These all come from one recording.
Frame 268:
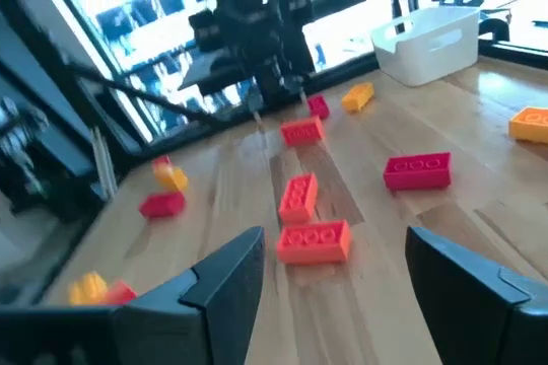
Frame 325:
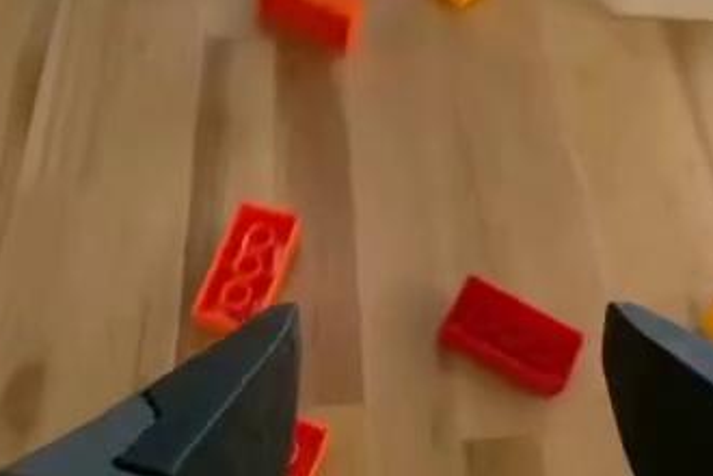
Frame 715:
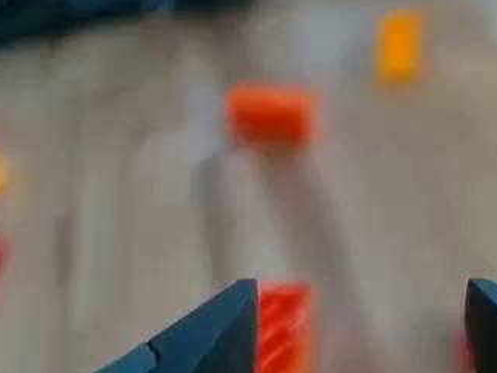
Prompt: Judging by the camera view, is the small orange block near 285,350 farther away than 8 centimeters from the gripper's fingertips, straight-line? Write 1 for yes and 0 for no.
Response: 1

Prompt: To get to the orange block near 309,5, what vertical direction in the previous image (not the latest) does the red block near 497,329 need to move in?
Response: up

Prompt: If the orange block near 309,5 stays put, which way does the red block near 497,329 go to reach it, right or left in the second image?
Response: left

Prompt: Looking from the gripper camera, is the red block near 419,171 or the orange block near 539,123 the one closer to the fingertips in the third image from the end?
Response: the red block

